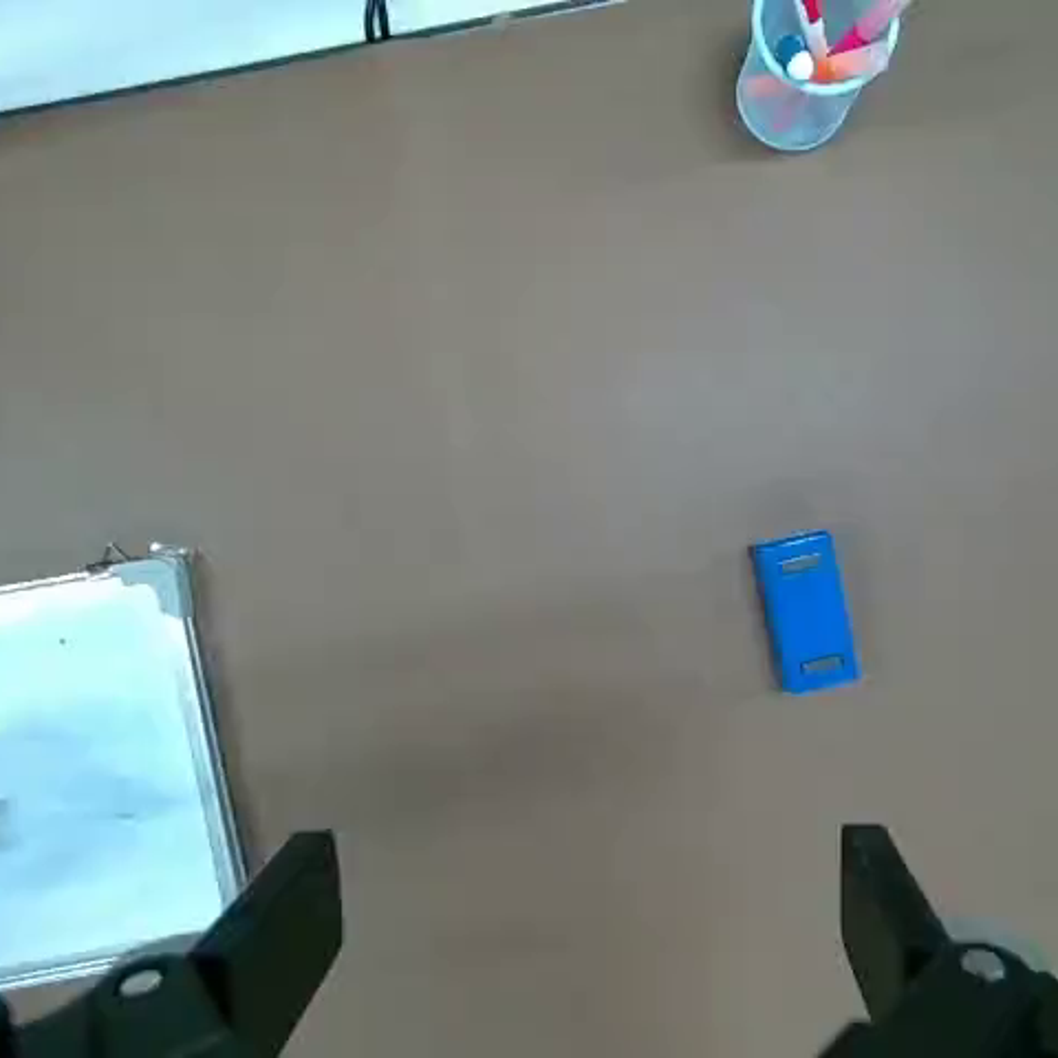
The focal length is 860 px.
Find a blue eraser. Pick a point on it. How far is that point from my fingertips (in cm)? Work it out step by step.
Where the fingertips would meet: pixel (597, 831), depth ≈ 15.6 cm
Blue eraser: pixel (805, 611), depth ≈ 59.8 cm
Forward = object depth − fingertip depth = 59.8 − 15.6 = 44.2 cm
Right of the fingertips ≈ 12.1 cm
Down from the fingertips ≈ 0.1 cm
Total distance = √(forward² + right² + down²) = √(44.2² + 12.1² + 0.1²) = 45.8 cm
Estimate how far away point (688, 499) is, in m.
0.623
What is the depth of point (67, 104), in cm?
60.5
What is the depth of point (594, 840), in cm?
63.6
